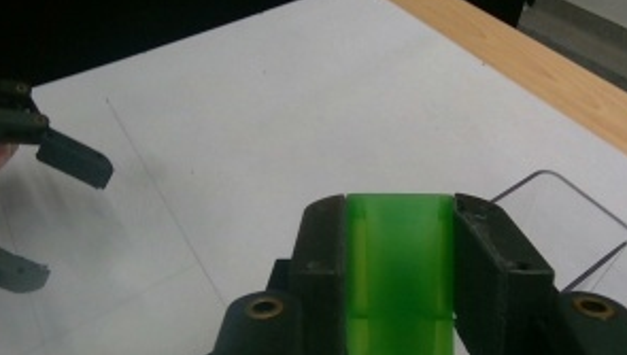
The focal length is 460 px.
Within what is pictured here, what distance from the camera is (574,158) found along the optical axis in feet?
1.08

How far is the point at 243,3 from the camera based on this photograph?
94.4 centimetres

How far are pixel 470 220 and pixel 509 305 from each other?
0.064ft

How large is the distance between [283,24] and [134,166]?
0.21 m

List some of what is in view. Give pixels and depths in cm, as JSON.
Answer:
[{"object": "translucent green plastic cap", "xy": [398, 271], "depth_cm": 8.6}]

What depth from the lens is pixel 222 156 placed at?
352 mm

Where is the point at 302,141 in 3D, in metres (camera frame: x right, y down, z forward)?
(-0.007, -0.027, 0.358)

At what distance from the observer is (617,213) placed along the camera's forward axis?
0.958 ft

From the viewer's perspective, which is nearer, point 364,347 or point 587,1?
point 364,347

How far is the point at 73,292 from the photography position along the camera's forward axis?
28.2cm

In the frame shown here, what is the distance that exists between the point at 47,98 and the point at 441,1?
0.41 metres

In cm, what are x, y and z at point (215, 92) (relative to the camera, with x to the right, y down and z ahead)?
(-8.1, -7.1, 40.6)

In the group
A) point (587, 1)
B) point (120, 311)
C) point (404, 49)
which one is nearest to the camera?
point (120, 311)

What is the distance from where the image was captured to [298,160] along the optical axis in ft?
1.13

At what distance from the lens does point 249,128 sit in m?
0.37

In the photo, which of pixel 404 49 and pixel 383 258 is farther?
pixel 404 49

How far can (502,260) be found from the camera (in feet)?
0.24

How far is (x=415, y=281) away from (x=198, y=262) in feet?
0.74
